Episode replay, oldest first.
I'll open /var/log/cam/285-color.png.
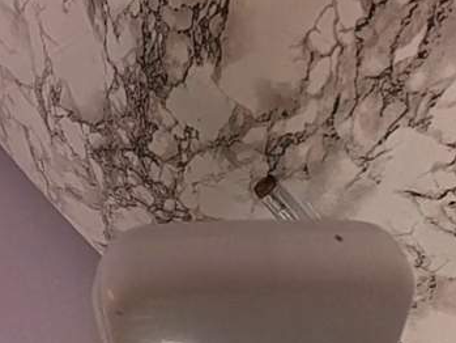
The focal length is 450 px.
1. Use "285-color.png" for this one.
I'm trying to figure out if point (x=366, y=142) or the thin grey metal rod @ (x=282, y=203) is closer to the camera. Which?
point (x=366, y=142)
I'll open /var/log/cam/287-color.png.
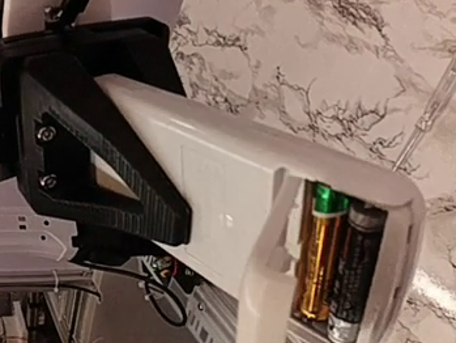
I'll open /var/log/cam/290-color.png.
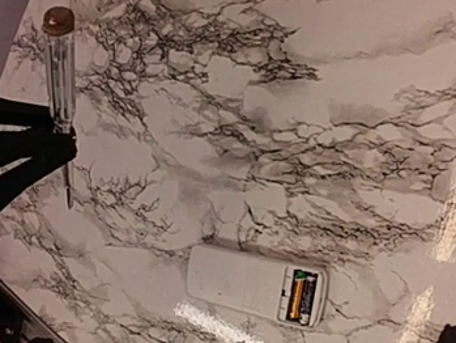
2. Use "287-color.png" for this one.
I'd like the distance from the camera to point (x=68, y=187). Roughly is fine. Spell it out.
seven inches
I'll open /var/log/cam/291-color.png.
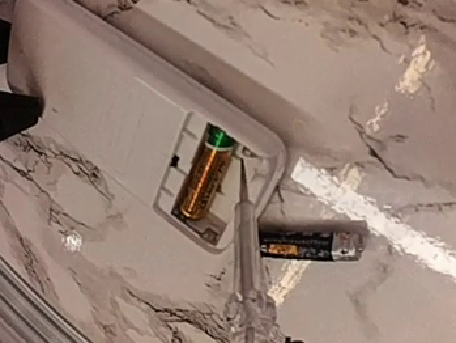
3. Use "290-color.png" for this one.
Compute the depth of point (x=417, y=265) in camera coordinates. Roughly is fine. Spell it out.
thirteen inches
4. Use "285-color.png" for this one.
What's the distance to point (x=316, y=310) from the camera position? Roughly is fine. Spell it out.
three inches
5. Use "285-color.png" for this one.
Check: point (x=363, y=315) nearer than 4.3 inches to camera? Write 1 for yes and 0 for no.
1
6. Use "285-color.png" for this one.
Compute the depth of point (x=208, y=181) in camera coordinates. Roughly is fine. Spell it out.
thirteen inches
